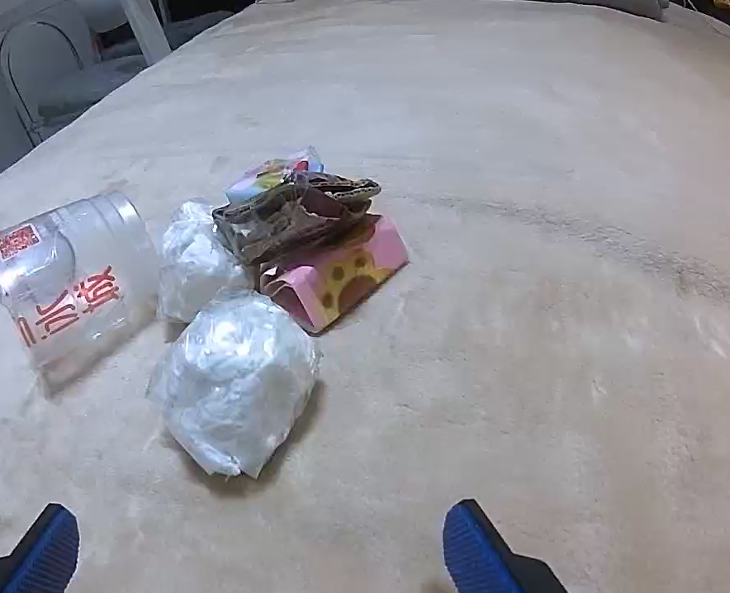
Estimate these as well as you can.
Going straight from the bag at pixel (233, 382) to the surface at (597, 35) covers 0.752 meters.
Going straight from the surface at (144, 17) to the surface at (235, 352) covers 1.052 meters.
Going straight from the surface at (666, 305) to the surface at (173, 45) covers 1.637 meters.
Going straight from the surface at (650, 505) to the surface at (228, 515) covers 0.145 meters.
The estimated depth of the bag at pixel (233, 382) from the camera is 0.151 meters.
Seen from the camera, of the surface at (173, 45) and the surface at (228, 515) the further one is the surface at (173, 45).
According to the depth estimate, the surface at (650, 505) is 0.141 meters from the camera.
